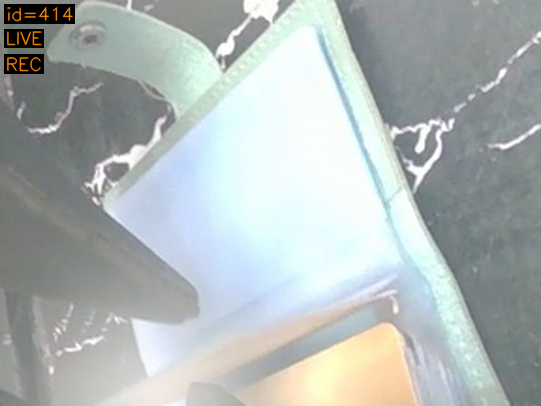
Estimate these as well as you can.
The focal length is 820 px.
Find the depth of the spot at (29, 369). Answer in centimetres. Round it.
Roughly 31 centimeters

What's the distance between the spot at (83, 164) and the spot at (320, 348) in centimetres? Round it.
Roughly 14 centimeters

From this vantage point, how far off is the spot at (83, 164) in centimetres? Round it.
Roughly 29 centimeters

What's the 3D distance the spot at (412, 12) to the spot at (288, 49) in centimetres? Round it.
Roughly 3 centimeters

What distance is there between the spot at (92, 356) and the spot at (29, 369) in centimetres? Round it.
Roughly 5 centimeters

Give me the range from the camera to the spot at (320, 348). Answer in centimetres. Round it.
Roughly 19 centimeters

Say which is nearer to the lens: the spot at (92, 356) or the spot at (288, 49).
The spot at (288, 49)

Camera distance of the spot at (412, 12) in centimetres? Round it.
Roughly 19 centimeters

